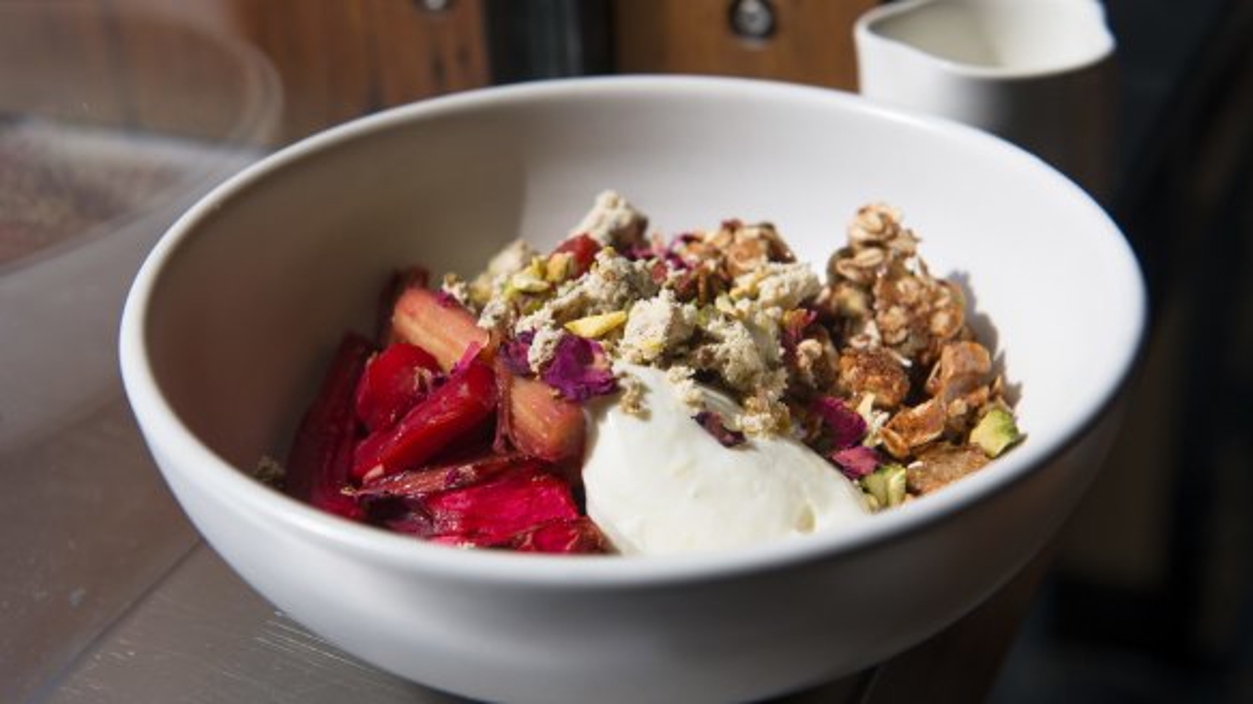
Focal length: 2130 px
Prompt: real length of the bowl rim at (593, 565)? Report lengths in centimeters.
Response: Roughly 16.6 cm at its longest.

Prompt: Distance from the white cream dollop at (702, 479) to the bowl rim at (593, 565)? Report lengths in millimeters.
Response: Roughly 60 mm in a straight line.

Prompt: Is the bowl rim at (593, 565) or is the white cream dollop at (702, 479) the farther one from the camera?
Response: Probably the white cream dollop.

